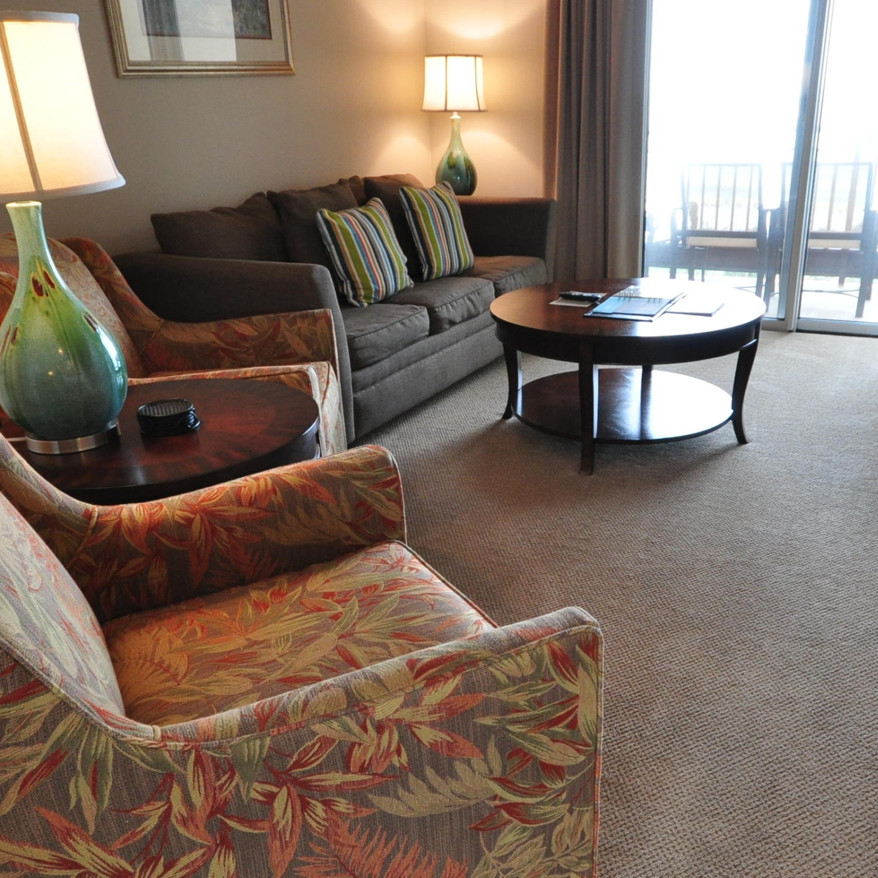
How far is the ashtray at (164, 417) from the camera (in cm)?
173.6
